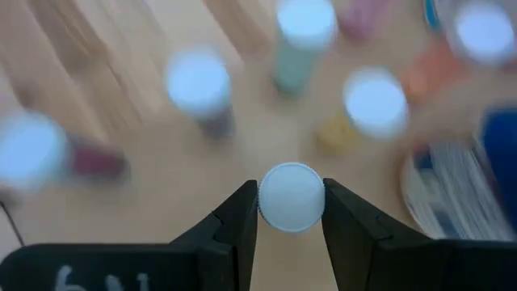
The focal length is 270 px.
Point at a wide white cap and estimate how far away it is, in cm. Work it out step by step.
Position in the image: (305, 16)
Edge pixels: (279, 25), (336, 25)
Size in pixels = 336 - 279 = 57 px
True size ≈ 2.6 cm
Distance from the camera = focal length × true size / size in pixels = 270 × 2.6 / 57 = 12.3 cm
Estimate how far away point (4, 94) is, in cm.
21.8
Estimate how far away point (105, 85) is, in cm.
22.1
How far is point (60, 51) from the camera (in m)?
0.225
